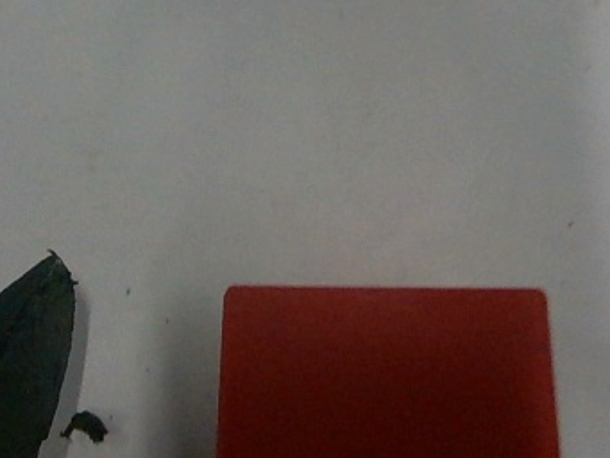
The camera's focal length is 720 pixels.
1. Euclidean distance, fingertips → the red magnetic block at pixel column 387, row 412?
Around 28 mm, I'd say.
